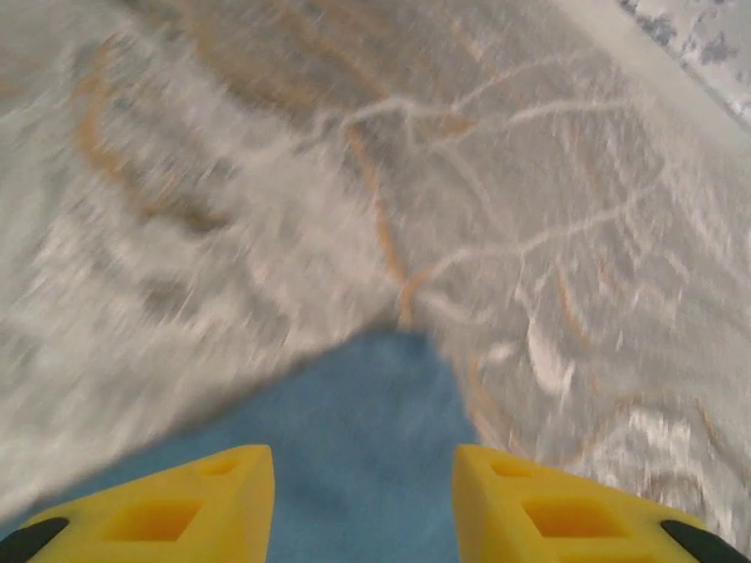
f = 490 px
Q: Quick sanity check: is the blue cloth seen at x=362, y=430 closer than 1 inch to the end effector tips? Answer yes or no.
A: no
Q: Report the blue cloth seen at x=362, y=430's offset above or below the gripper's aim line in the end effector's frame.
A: 3.2 cm down
